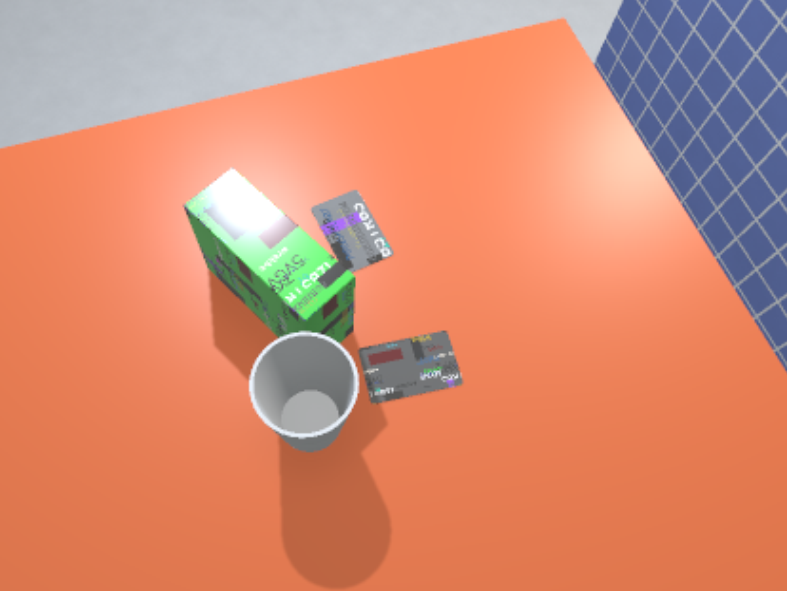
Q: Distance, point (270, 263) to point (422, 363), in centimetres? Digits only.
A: 18.0
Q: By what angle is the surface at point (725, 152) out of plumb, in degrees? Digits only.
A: 0
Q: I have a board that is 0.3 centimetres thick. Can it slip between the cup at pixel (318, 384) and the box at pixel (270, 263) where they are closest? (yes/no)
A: yes
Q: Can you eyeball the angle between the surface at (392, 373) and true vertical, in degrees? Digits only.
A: 90
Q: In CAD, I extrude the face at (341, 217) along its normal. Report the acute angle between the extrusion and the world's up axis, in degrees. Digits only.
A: 0
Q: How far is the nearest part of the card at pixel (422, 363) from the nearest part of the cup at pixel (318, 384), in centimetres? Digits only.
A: 2.7
